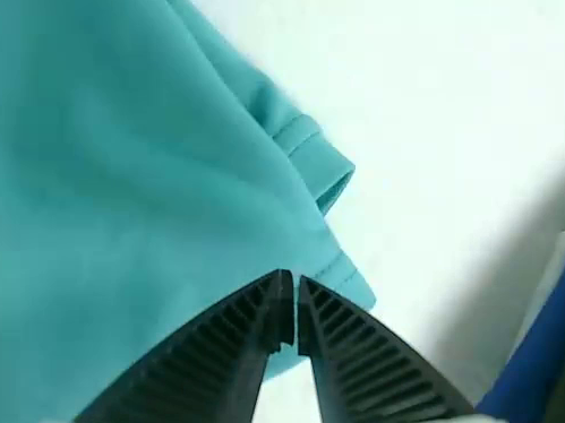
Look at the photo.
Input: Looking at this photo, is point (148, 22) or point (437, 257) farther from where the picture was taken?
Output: point (437, 257)
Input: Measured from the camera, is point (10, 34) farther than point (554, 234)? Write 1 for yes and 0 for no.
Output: 0
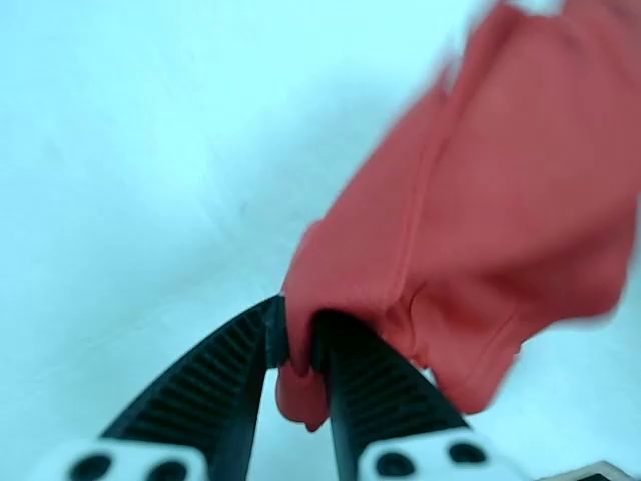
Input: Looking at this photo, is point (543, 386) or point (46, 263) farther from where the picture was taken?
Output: point (46, 263)
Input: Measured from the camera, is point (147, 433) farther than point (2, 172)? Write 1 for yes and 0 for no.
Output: 0
